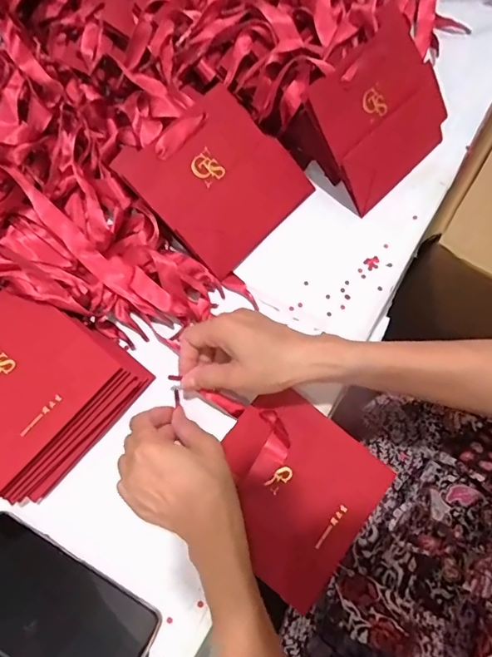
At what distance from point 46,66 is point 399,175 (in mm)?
414

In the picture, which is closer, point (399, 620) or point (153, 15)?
point (399, 620)

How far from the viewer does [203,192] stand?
18.28 inches

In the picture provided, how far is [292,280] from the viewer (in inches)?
18.70

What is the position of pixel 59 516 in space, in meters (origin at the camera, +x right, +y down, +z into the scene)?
(-0.162, 0.163, 0.404)

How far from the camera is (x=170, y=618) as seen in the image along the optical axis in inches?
15.04

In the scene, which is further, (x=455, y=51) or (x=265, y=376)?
(x=455, y=51)

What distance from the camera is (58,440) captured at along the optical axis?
1.257ft

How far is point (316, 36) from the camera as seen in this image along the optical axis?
46.5 centimetres

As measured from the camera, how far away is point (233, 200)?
0.478 metres

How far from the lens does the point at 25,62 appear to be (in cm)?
48.7

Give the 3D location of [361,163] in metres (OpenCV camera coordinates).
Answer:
(0.115, -0.165, 0.468)

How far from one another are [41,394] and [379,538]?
35.9 cm

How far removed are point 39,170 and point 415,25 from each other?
47.5 centimetres

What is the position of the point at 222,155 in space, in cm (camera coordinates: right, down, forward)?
(-2.4, -17.2, 46.6)

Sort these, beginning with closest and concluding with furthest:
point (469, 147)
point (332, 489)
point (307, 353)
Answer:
point (307, 353), point (332, 489), point (469, 147)

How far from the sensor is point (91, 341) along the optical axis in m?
0.405

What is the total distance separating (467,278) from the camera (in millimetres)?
488

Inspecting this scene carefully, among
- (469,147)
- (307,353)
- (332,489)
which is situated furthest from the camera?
(469,147)

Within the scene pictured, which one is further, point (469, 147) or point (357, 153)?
point (469, 147)

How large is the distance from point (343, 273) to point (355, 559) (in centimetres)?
28.8

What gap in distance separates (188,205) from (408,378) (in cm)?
26.0

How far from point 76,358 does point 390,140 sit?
38.0cm
